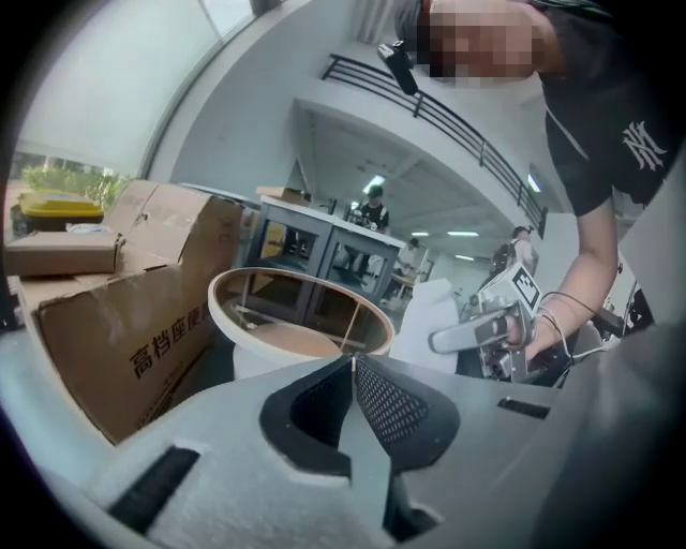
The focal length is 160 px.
the table at x=332, y=222 depth (cm):
81
Euclidean distance pixel x=388, y=307 to the table at x=332, y=222 (cm):
303
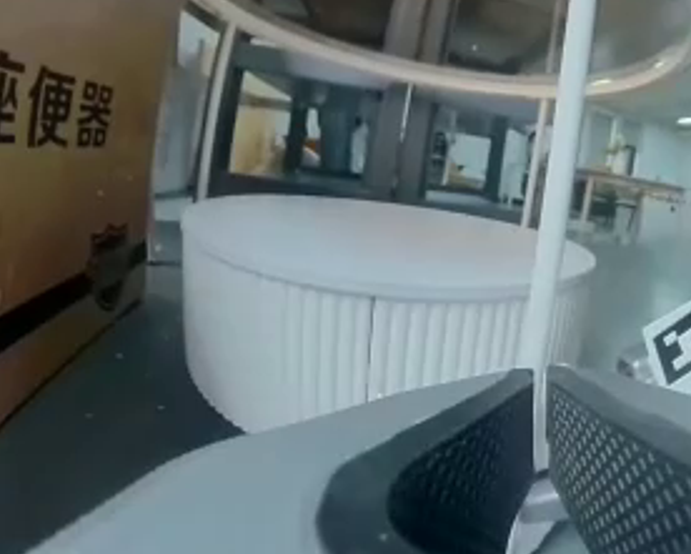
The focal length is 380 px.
pixel x=266, y=374 depth (cm):
29
Euclidean distance the leg at x=572, y=119 to pixel x=434, y=259 (cm):
18
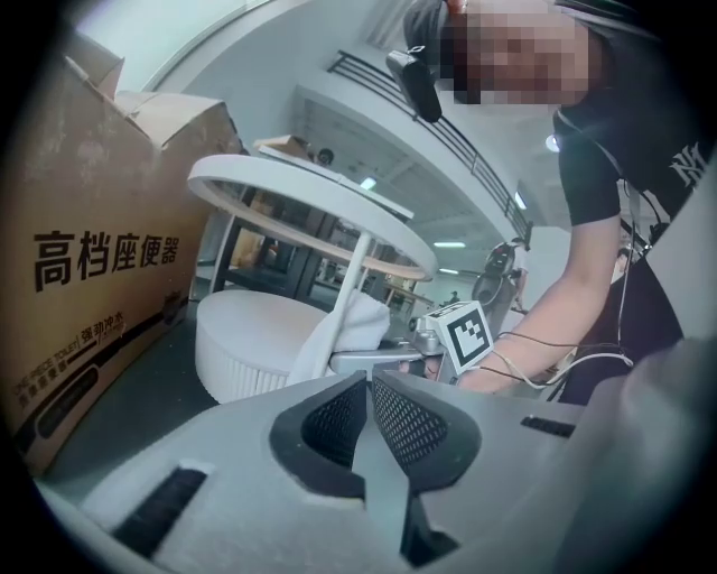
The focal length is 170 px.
the slanted white table leg at x=356, y=274 depth (cm):
17
Euclidean distance pixel x=372, y=173 to the slanted white table leg at x=356, y=274 (cm):
409
